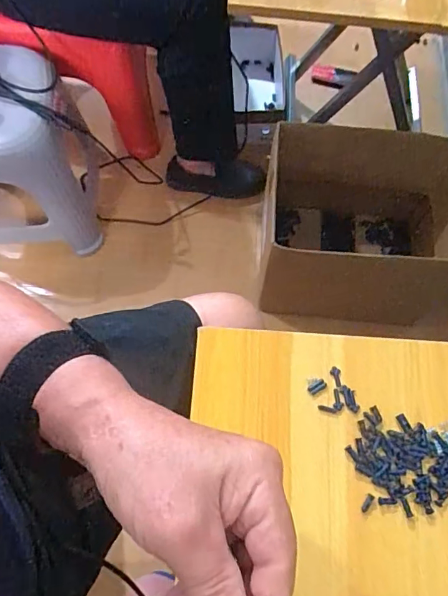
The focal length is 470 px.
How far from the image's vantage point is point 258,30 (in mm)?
1290

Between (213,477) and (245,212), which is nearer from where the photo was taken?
(213,477)

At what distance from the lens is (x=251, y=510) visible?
0.20 meters

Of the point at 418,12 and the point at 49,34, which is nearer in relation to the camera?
the point at 418,12

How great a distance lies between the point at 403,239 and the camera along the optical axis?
1.09m

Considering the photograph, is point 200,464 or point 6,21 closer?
point 200,464

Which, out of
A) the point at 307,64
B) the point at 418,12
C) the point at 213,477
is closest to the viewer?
the point at 213,477

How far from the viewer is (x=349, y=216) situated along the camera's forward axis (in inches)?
42.53

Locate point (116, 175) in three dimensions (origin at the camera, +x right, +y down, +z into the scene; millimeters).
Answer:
(-262, -300, 1204)

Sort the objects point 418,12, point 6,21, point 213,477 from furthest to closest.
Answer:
point 6,21 > point 418,12 > point 213,477

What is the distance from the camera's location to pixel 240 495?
20.0 cm

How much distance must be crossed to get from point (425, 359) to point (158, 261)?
762 millimetres

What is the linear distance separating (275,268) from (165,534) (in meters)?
0.65

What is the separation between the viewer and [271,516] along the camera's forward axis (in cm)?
20.0

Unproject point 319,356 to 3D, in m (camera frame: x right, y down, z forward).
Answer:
(0.095, 0.058, 0.454)

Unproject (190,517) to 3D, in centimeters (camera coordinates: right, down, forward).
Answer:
(-1.4, 9.3, 19.2)

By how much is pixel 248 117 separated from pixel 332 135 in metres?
0.32

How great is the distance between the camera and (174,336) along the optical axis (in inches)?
18.27

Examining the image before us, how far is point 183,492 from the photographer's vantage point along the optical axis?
0.641 ft

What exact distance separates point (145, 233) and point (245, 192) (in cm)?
26.0

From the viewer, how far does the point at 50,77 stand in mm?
939

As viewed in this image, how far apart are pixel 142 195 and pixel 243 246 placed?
0.908 feet
